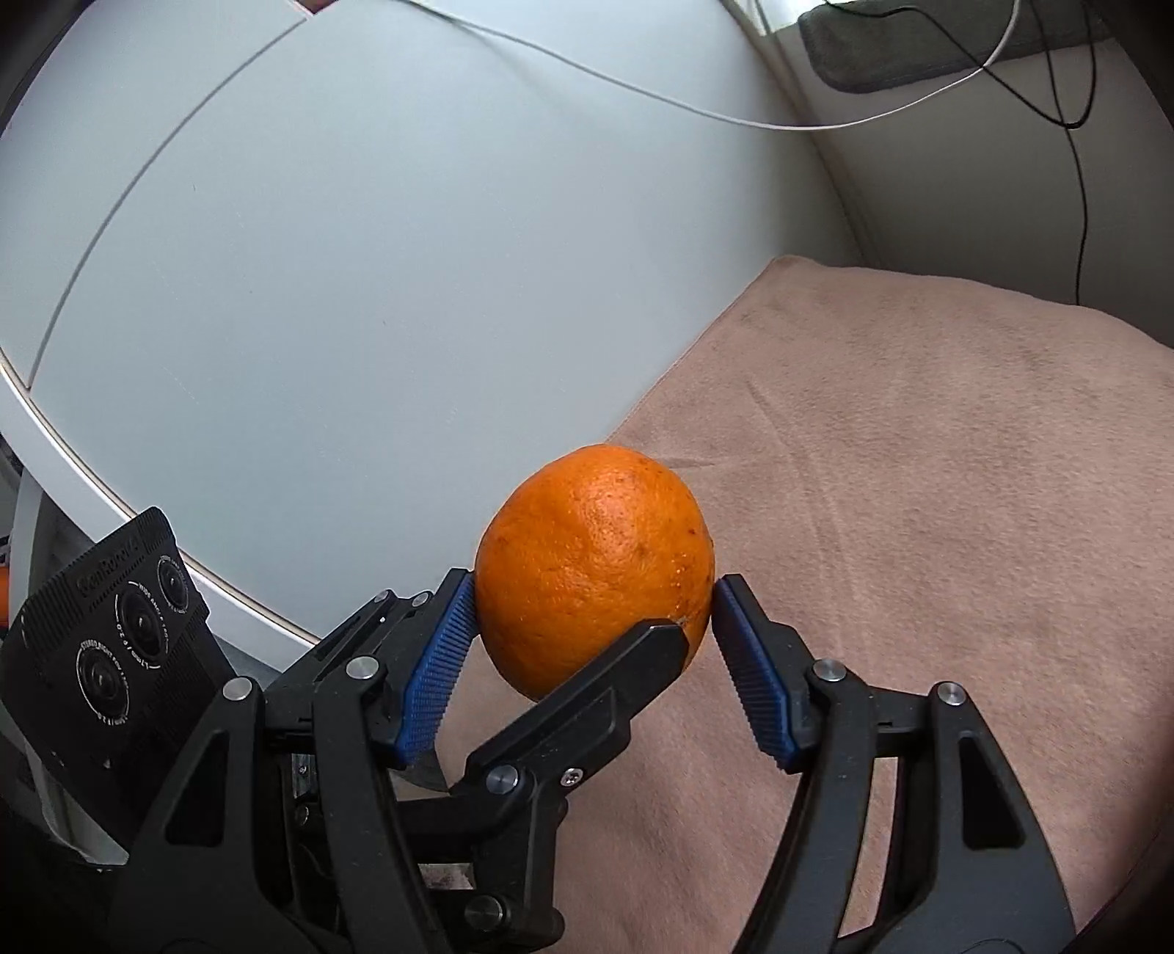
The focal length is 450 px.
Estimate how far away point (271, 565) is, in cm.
24.3
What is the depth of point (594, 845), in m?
0.152
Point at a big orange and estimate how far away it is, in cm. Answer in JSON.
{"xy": [601, 544], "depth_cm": 9.9}
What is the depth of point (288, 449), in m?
0.230
